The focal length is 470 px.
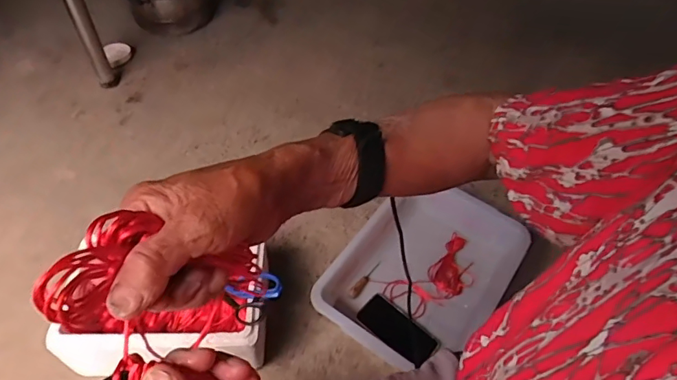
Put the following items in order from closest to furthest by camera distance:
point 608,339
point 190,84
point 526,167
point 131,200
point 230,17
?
point 608,339, point 131,200, point 526,167, point 190,84, point 230,17

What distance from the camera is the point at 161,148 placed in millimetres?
1323

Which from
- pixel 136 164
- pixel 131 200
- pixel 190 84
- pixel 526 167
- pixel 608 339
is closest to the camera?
pixel 608 339

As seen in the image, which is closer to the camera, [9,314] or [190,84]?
[9,314]

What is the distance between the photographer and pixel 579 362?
0.804 ft

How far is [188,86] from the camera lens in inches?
55.78

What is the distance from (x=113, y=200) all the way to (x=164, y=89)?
407 mm

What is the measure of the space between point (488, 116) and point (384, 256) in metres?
0.694

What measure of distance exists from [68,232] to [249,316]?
0.570m

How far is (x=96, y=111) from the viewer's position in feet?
4.442

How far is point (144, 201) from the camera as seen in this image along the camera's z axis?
26.0cm

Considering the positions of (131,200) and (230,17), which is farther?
(230,17)

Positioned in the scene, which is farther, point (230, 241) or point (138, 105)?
point (138, 105)

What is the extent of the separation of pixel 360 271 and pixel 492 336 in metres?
0.634

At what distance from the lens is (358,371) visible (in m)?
0.882

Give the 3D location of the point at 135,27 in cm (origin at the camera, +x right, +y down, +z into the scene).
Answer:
(-69.4, -55.6, 160.8)

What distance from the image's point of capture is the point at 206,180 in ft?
0.874

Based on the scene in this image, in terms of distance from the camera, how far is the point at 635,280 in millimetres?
233

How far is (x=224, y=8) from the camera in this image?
1.617 meters

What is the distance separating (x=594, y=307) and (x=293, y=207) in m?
0.184

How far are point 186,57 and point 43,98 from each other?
411 mm

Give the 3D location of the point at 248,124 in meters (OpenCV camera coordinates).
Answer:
(-0.251, -0.184, 1.319)

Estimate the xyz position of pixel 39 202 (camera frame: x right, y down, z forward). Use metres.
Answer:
(-0.752, 0.032, 1.182)
